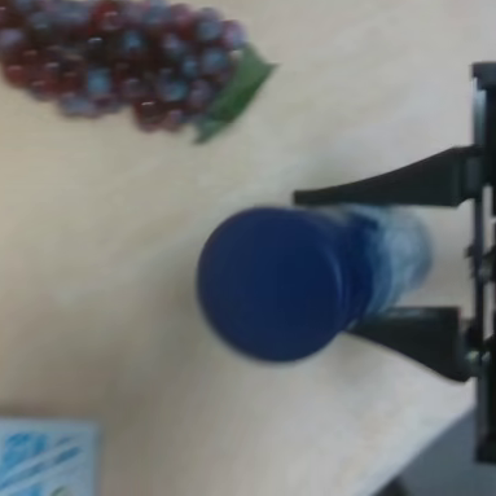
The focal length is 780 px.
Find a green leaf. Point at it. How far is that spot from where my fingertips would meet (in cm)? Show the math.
Where the fingertips would meet: pixel (200, 381), depth ≈ 12.4 cm
Green leaf: pixel (236, 97), depth ≈ 48.7 cm
Ahead = object depth − fingertip depth = 48.7 − 12.4 = 36.3 cm
Right of the fingertips ≈ 3.2 cm
Down from the fingertips ≈ -8.8 cm
Distance = √(ahead² + right² + down²) = √(36.3² + 3.2² + (-8.8)²) = 37.5 cm
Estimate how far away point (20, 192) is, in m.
0.445
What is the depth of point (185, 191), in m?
0.500
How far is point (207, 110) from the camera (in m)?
0.482
